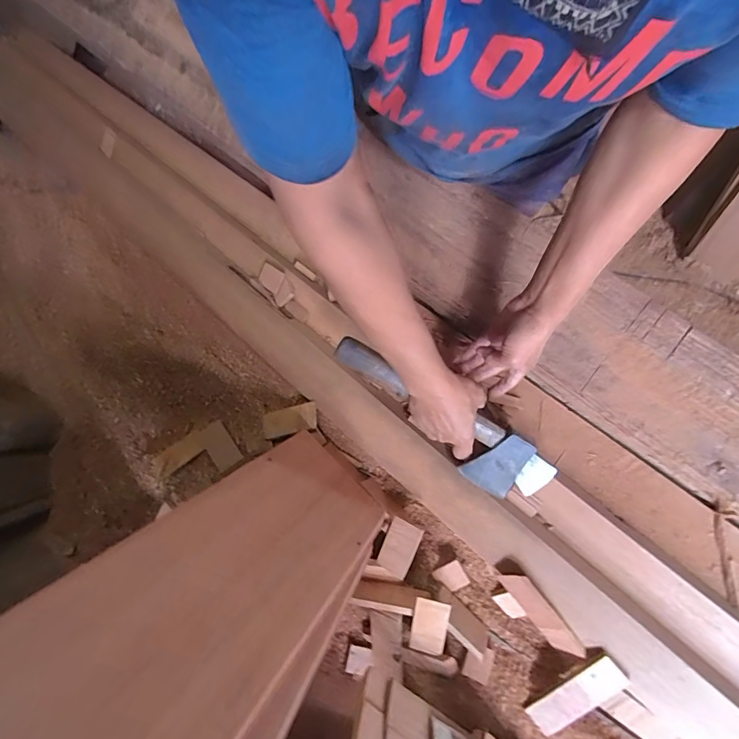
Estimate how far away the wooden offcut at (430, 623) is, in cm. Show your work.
Edges: (434, 600), (424, 653)
True size ≈ 8.0 cm
Apparent size = √((434 - 424)² + (653 - 600)²) = 54 px
Focal length ≈ 430 px
Depth = focal length × true size / apparent size = 430 × 8.0 / 54 = 63.7 cm
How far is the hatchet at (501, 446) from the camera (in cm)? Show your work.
Edges: (334, 354), (549, 482)
True size ≈ 35.7 cm
Apparent size = √((549 - 334)² + (482 - 354)²) = 250 px
Depth = focal length × true size / apparent size = 430 × 35.7 / 250 = 61.4 cm
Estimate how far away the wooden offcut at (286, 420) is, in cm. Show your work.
Edges: (262, 428), (316, 414)
True size ≈ 10.1 cm
Apparent size = √((316 - 262)² + (428 - 414)²) = 56 px
Depth = focal length × true size / apparent size = 430 × 10.1 / 56 = 77.6 cm
